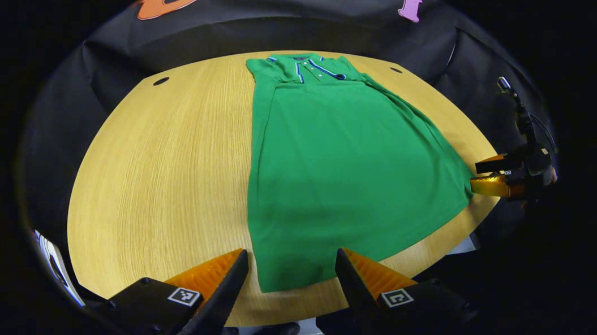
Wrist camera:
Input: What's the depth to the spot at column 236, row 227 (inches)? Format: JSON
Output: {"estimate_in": 6.0}
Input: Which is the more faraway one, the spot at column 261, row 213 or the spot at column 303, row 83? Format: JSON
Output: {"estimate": "spot at column 303, row 83"}
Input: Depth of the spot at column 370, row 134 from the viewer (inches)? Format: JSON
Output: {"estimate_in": 9.5}
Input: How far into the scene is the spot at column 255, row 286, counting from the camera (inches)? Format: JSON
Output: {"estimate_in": 4.7}
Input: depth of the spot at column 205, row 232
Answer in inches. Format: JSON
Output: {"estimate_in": 5.7}
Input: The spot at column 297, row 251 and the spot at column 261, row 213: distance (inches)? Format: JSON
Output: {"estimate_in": 2.0}
